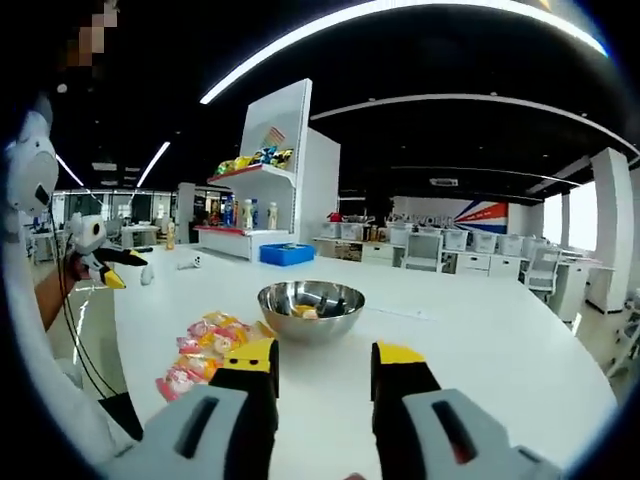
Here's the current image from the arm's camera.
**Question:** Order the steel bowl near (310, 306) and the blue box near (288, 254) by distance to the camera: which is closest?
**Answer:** steel bowl

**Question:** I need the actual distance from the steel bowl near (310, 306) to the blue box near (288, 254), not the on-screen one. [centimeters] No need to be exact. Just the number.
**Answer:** 63

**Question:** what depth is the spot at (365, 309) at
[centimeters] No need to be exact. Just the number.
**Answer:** 55

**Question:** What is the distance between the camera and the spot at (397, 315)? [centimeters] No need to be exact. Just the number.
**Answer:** 51

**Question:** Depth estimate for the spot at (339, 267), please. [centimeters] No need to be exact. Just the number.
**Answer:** 109

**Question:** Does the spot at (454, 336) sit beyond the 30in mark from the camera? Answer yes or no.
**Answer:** no

